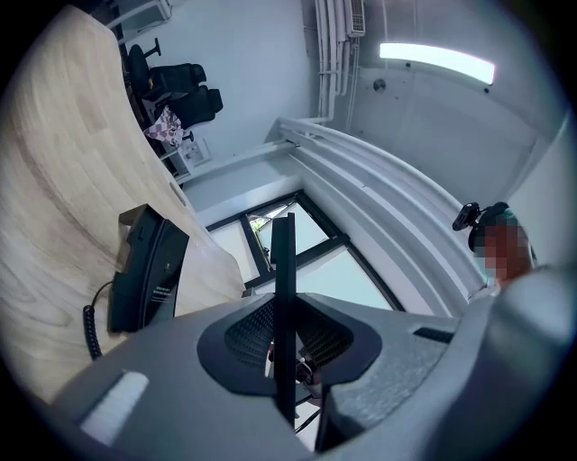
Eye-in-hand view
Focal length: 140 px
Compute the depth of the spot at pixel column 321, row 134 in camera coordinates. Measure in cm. Approx. 134.3cm.
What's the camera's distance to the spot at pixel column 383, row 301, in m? Approx. 1.022m.
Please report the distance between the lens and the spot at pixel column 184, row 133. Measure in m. Approx. 1.354m.
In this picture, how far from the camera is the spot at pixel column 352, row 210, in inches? Approx. 49.4in.
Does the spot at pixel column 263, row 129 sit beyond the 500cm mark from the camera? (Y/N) N.
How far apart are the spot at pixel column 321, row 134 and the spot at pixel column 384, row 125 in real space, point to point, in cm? Approx. 128.7cm.
